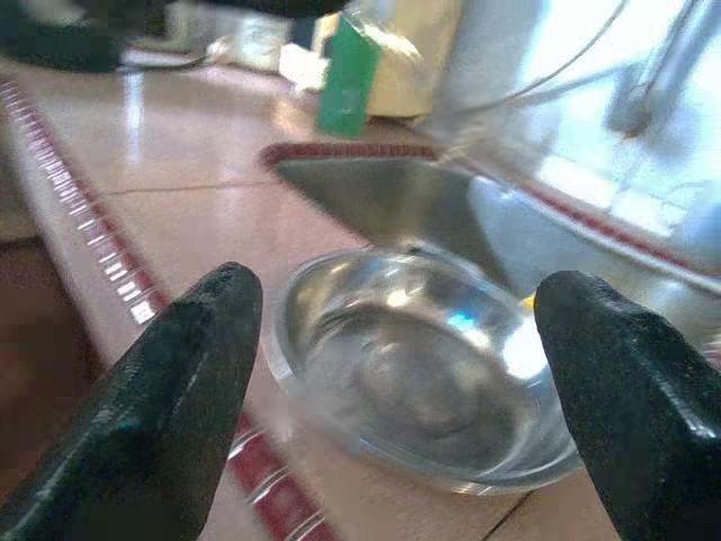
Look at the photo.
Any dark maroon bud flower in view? No.
